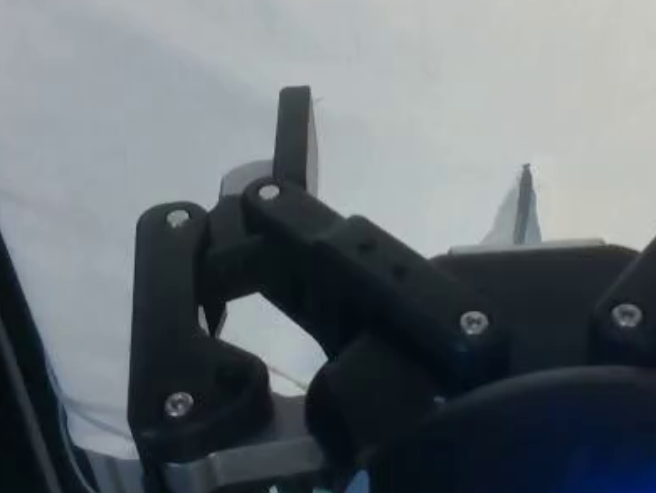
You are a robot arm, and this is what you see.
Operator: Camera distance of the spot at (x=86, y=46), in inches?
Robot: about 25.1 inches
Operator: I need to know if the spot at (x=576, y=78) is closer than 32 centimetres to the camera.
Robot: no
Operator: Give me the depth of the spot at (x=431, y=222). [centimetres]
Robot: about 74.1 centimetres
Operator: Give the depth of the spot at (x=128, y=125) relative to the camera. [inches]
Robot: about 26.9 inches
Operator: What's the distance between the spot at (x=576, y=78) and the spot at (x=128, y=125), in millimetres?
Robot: about 293 millimetres
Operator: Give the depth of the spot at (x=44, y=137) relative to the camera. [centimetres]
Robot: about 69.3 centimetres
